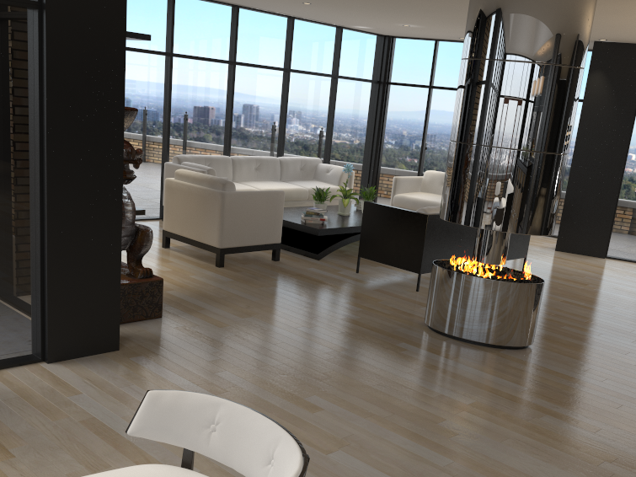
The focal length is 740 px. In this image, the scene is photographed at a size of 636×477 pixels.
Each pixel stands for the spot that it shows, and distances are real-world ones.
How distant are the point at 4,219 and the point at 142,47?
17.6 ft

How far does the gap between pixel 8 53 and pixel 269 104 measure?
6715 millimetres

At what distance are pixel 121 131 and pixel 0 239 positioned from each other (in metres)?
0.95

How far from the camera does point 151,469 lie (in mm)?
2465

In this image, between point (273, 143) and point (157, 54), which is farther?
point (273, 143)

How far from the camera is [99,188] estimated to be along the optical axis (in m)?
4.51

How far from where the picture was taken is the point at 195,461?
11.3ft

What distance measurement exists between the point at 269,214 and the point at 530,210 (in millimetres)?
3061

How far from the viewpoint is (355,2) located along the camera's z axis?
8.41 metres

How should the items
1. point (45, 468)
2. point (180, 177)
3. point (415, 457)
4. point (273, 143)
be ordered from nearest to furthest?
point (45, 468), point (415, 457), point (180, 177), point (273, 143)

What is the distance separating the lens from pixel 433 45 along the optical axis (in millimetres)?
11878

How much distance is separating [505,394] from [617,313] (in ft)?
9.62

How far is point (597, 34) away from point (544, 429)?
6295 millimetres

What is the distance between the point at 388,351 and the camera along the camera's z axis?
530 centimetres

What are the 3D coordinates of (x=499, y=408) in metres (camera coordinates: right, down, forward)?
(1.11, 1.03, 4.44)

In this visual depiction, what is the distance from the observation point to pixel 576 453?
3908 millimetres

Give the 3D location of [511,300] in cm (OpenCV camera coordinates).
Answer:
(145, 46, 553)

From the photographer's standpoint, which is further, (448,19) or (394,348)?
(448,19)

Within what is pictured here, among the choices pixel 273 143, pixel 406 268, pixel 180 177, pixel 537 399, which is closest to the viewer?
pixel 537 399

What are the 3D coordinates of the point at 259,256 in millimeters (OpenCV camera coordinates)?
(-636, 199, 8050)

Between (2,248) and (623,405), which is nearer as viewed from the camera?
(2,248)

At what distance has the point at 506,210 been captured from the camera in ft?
17.8

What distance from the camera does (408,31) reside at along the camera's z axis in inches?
436
